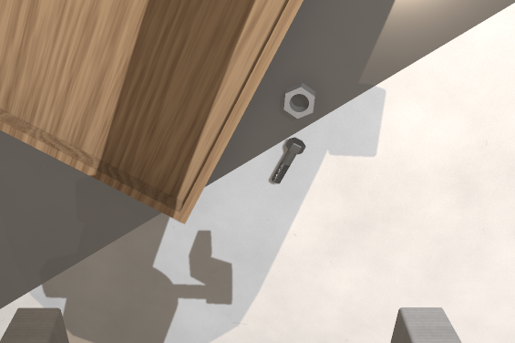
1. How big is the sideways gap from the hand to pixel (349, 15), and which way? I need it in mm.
About 62 millimetres to the right, I think.
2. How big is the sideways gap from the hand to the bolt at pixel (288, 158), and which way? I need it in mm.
About 36 millimetres to the right, I think.
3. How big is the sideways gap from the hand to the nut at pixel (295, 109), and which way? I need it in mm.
About 38 millimetres to the right, I think.
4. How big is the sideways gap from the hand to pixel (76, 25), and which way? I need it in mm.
About 87 millimetres to the left, I think.
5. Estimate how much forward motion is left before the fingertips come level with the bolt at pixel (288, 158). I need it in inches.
7.7 inches or so.
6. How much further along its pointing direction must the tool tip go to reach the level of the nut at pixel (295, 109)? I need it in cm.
Estimated 20.1 centimetres.
